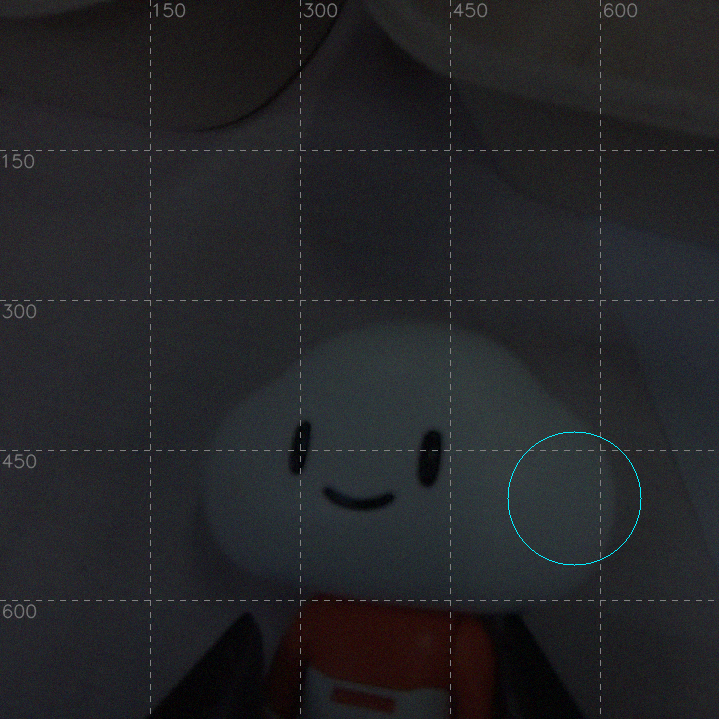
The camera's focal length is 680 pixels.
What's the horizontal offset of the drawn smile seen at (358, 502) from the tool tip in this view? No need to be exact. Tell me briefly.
It comes to 2mm left.
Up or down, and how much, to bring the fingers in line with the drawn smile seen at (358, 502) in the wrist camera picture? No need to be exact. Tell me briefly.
Around 22mm up, I think.
